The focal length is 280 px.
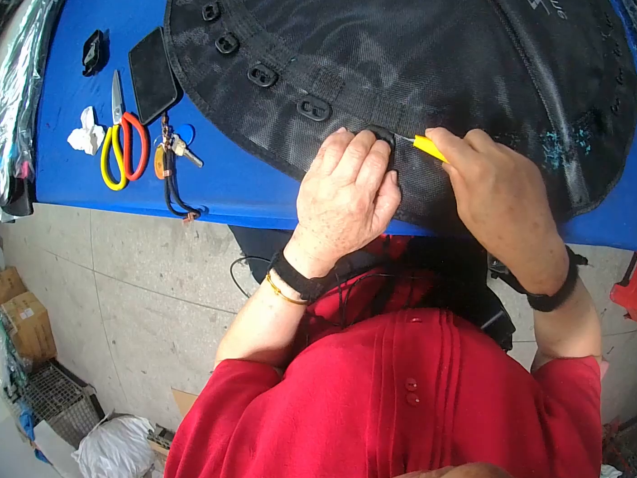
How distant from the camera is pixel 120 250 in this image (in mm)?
1230

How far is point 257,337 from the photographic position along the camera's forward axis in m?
0.328

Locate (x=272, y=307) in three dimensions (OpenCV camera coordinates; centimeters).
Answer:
(-5.5, 8.1, 32.5)

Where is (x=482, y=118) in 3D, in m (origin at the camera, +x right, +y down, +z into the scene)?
(0.192, -0.144, 0.266)

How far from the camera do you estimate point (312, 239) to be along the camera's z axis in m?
0.303

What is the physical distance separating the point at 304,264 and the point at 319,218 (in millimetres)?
57

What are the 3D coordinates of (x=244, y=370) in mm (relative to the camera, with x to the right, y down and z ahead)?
(-93, 161, 308)

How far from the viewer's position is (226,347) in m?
0.344

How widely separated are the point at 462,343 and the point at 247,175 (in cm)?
29.9

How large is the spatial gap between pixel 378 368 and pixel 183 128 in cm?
36.2

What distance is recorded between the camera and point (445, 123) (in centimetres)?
27.6

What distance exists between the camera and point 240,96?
296mm

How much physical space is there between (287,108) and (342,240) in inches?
6.44

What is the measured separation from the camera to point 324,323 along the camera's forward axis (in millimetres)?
405

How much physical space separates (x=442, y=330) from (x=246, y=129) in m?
0.304

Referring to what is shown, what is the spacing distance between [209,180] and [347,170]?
0.182 metres

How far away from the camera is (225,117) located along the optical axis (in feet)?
0.973

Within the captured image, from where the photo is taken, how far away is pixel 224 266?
114.8 cm
